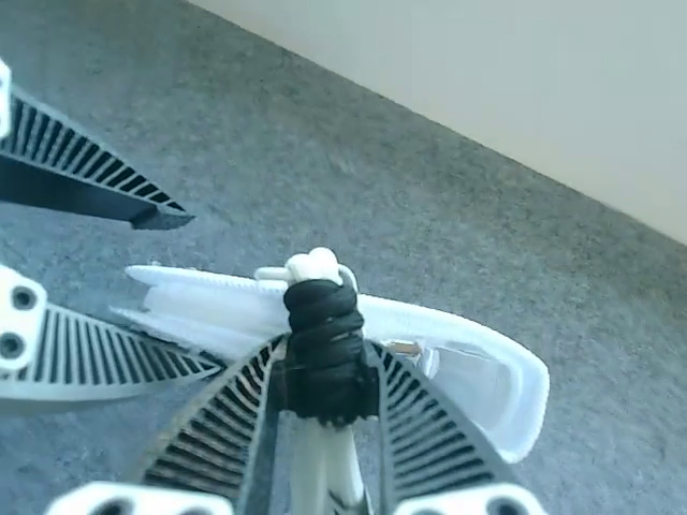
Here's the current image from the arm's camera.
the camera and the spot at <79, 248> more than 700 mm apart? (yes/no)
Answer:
No.
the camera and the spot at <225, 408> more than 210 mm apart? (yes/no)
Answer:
No.
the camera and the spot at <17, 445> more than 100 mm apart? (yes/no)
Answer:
Yes.
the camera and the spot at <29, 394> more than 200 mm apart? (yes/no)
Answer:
No.
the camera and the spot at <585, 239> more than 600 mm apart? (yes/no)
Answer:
No.
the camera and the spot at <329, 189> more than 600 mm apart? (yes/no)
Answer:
No.
